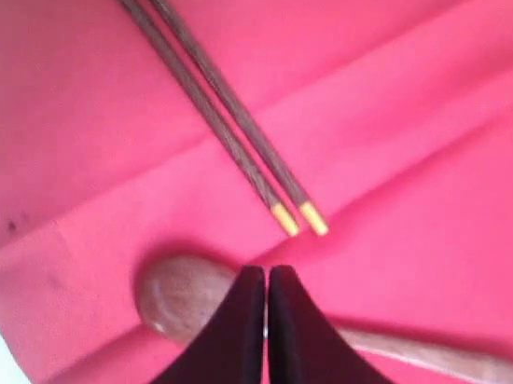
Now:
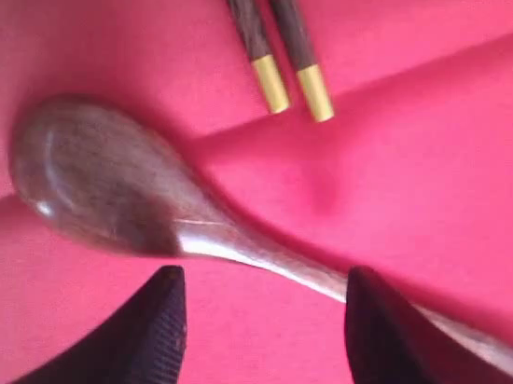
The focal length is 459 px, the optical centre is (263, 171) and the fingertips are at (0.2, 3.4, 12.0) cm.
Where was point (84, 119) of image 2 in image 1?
[177, 267]
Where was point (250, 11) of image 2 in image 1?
[263, 182]
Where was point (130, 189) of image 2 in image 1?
[212, 302]
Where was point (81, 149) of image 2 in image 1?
[179, 285]
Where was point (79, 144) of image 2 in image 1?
[177, 282]
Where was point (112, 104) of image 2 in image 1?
[191, 253]
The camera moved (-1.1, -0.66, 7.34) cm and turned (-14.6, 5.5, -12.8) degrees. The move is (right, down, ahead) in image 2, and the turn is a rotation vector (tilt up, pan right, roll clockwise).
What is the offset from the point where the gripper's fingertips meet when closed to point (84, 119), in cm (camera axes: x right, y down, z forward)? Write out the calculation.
Match in image 1: (177, 267)
Lens distortion: small
With the camera's turn undone = (177, 267) rotated by (14.6, -5.5, 12.8) degrees = (126, 124)
Parallax in x = 126 - 84 = 42 px
Pixels from centre = 126 - 263 = -137 px
Depth = (focal length · move right - pixels from centre · move ahead) / parallax = (459 · (-1.1) - (-137) · 7.34) / 42 = (-504.9 - (-1005.58)) / 42 = 500.68 / 42 = 11.9 cm
Right of the camera = (x - centre x) · depth / focal length = (84 - 263) · 11.9 / 459 = -4.6 cm
Down from the camera = (y - centre y) · depth / focal length = (119 - 171) · 11.9 / 459 = -1.3 cm
Offset = (right, down, depth) - fingertips = (-4.6, -1.3, 11.9) - (0.2, 3.4, 12.0) = (-4.8, -4.7, -0.1) cm
Is that point where the fingertips would close? no
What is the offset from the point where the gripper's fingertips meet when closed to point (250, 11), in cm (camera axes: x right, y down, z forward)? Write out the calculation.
Match in image 1: (263, 182)
Lens distortion: small
With the camera's turn undone = (263, 182) rotated by (14.6, -5.5, 12.8) degrees = (229, 58)
Parallax in y = 58 - 11 = 47 px
Pixels from centre = 58 - 171 = -113 px
Depth = (focal length · move down - pixels from centre · move ahead) / parallax = (459 · (-0.66) - (-113) · 7.34) / 47 = (-302.94 - (-829.42)) / 47 = 526.48 / 47 = 11.2 cm
Right of the camera = (x - centre x) · depth / focal length = (250 - 263) · 11.2 / 459 = -0.3 cm
Down from the camera = (y - centre y) · depth / focal length = (11 - 171) · 11.2 / 459 = -3.9 cm
Offset = (right, down, depth) - fingertips = (-0.3, -3.9, 11.2) - (0.2, 3.4, 12.0) = (-0.5, -7.3, -0.8) cm
Is that point where the fingertips would close? no
